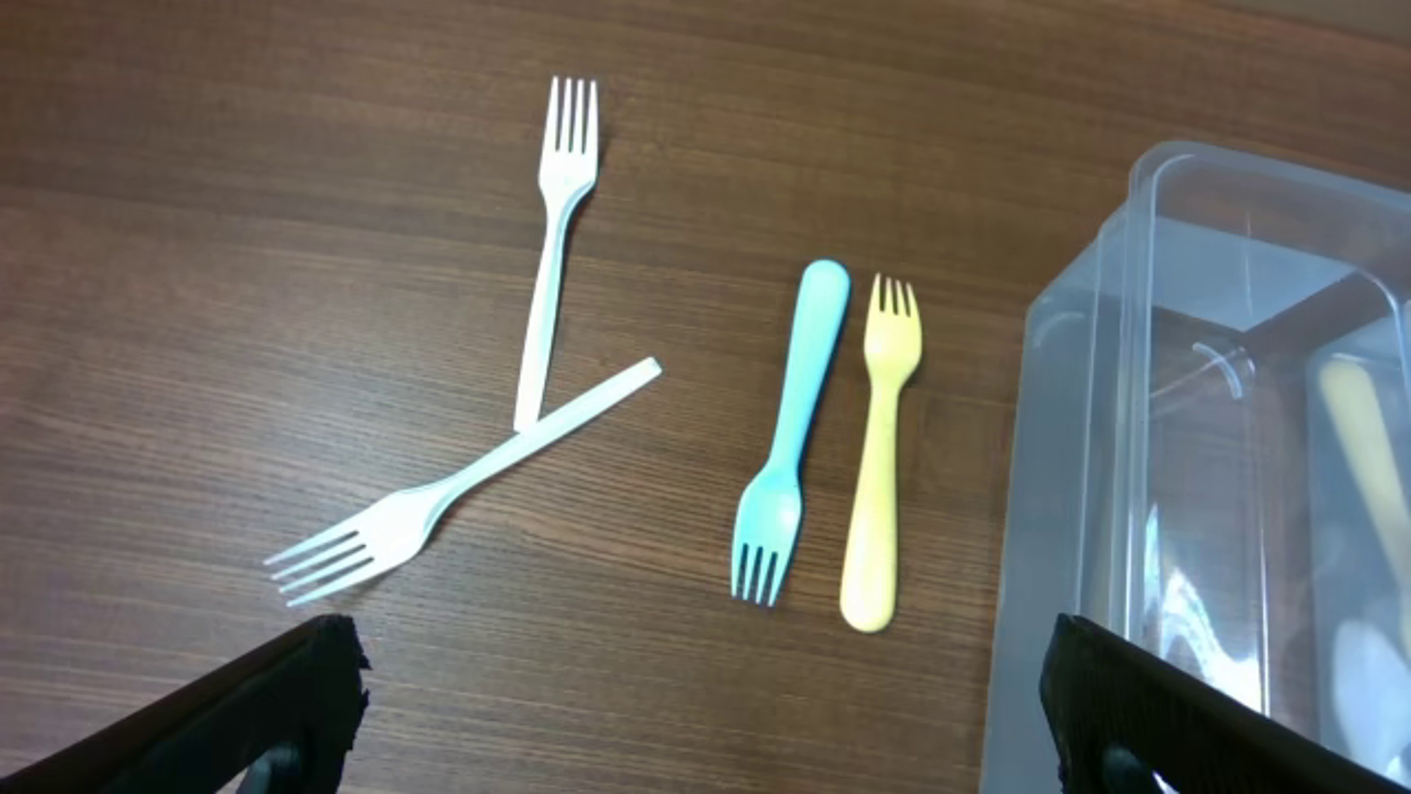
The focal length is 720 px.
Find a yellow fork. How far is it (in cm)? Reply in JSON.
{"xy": [894, 318], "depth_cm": 32.1}
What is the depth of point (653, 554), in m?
0.29
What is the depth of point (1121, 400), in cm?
22.5
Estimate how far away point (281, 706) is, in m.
0.08
